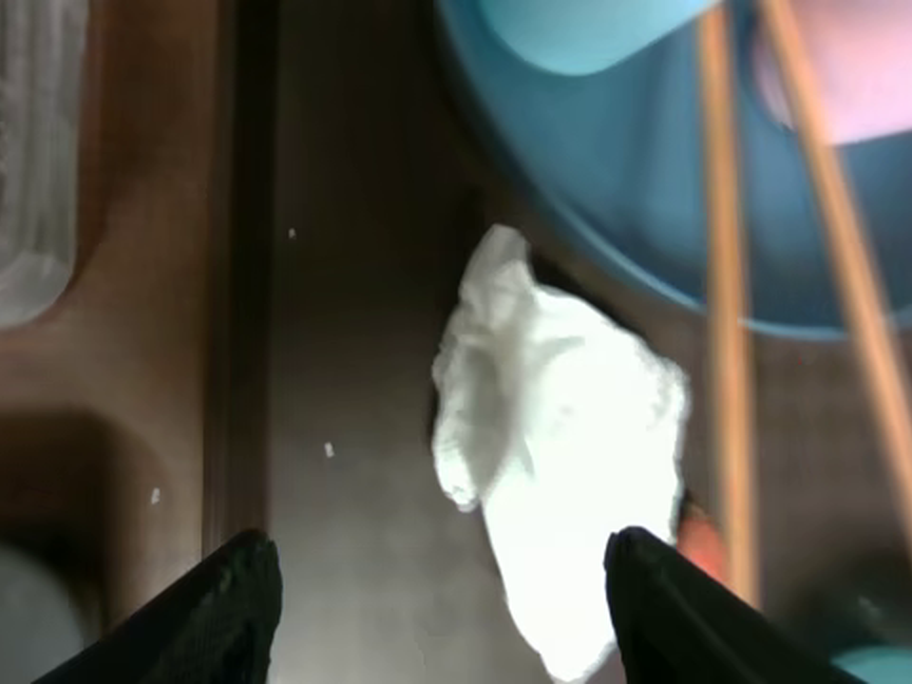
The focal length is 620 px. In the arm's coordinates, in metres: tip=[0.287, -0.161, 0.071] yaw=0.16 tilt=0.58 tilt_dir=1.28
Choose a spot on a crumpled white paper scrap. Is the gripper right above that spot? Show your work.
Crumpled white paper scrap: pixel (572, 453)
Spot straight below the gripper: (356, 482)
Gap right in the image: about 0.052 m
Gap up in the image: about 0.010 m
Image right, in the arm's axes = (cos(yaw), sin(yaw)) = (cos(0.16), sin(0.16)) = (0.987, 0.159)
Image up, in the arm's axes = (-sin(yaw), cos(yaw)) = (-0.159, 0.987)
Move = gap right * image right + gap up * image up = 0.052 * (0.987, 0.159) + 0.010 * (-0.159, 0.987) = (0.050, 0.018) m
New position = tip + move = (0.287, -0.161) + (0.050, 0.018) = (0.337, -0.143) m
Distance to move = sqrt(0.050^2 + 0.018^2) = 0.053 m
Lined up (within 0.02 m)? 0.053 >= 0.02, so no
